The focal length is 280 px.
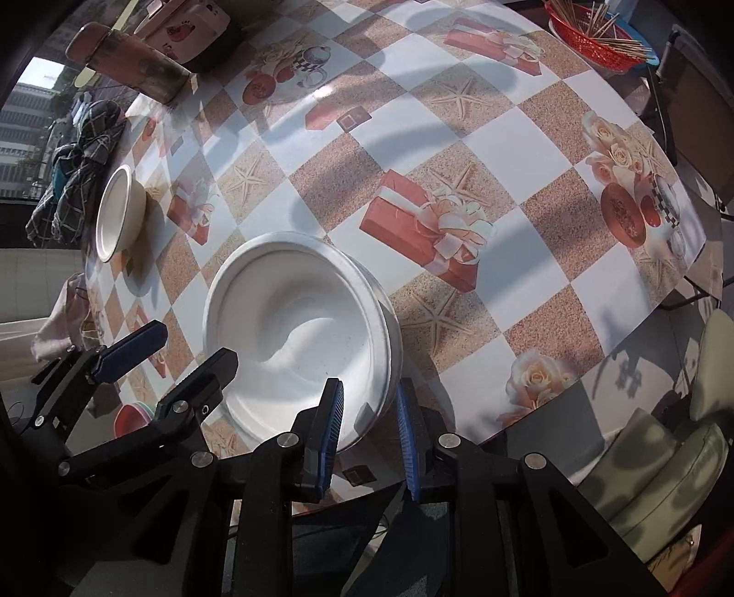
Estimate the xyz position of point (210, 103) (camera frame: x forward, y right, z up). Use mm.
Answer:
(231, -192, 254)

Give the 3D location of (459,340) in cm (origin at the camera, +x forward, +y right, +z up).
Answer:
(18.5, 6.1, -1.8)

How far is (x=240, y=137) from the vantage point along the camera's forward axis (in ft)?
0.723

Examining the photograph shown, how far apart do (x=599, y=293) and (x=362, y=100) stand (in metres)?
0.238

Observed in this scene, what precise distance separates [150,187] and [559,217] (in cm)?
44.7

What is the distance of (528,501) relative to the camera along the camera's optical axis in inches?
2.02

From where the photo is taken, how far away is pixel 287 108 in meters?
0.206

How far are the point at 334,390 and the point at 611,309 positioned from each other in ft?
0.643

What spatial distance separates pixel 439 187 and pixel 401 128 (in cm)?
5.9

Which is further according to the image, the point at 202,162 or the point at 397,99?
the point at 202,162

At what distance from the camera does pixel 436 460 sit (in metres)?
0.073

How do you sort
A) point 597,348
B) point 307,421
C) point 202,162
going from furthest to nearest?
point 202,162 → point 597,348 → point 307,421

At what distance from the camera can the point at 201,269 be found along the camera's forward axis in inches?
9.46

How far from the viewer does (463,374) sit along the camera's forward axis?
0.186 m

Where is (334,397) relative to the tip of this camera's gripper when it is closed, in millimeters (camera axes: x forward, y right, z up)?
(-26, -15, 5)

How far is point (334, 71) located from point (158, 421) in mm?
293

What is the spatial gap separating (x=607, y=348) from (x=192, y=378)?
0.256 metres

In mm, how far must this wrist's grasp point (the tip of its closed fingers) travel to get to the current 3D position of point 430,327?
78

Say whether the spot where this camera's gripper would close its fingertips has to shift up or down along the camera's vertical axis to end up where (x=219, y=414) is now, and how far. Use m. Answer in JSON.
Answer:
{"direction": "down", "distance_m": 0.067}

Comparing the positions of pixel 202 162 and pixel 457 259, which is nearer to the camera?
pixel 457 259

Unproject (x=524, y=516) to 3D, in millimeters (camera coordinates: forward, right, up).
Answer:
(50, 39, -51)

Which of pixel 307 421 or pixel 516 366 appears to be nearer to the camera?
pixel 307 421

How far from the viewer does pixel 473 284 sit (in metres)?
0.181

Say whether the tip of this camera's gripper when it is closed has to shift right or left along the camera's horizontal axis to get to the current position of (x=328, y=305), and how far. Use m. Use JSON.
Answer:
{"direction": "left", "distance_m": 0.028}

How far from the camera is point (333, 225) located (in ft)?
0.665

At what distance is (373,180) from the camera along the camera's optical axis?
0.630 ft

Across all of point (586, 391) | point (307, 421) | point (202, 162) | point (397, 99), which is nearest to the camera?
point (307, 421)
